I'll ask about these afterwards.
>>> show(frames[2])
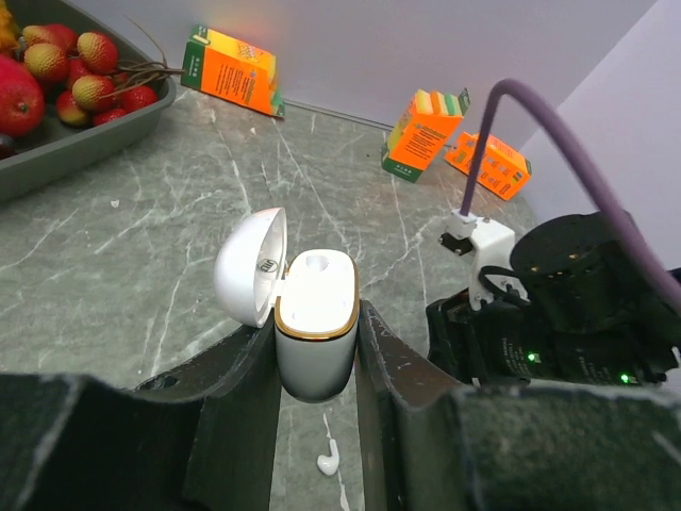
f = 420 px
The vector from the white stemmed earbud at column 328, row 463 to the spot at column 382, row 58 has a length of sixty-five centimetres.
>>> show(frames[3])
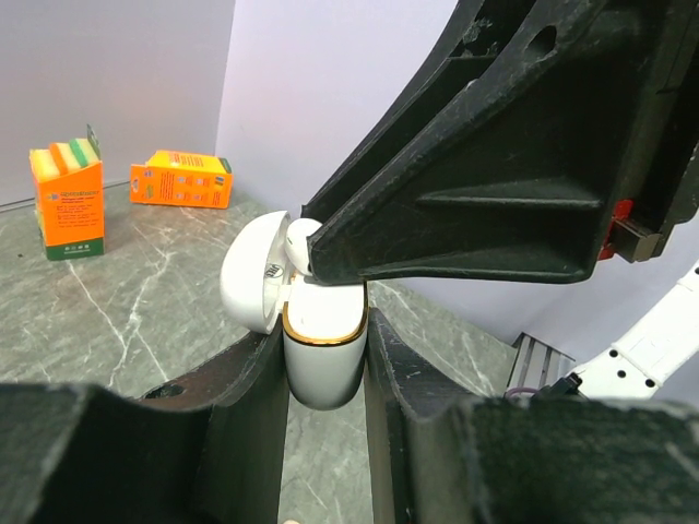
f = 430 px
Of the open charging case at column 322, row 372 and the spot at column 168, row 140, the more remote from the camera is the spot at column 168, row 140.
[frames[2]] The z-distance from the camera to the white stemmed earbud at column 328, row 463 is thirty-five centimetres.
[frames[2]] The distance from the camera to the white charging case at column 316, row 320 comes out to eleven centimetres.
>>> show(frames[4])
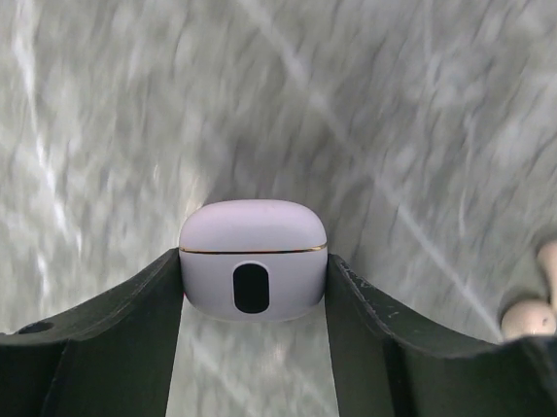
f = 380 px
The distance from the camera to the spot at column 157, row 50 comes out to fourteen centimetres.
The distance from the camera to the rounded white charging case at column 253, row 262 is thirteen centimetres.
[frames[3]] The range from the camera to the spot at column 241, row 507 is eight centimetres.
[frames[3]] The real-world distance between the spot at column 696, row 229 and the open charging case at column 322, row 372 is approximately sixty-five centimetres.
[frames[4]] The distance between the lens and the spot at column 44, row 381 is five centimetres.
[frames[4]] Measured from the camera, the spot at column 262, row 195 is fifteen centimetres away.
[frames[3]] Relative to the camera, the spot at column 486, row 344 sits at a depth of sixty-eight centimetres.
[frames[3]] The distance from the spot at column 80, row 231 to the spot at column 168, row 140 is thirty-two centimetres.
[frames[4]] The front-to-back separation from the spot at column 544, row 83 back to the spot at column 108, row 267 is two centimetres.
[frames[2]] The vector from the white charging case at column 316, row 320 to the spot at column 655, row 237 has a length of eighty-three centimetres.
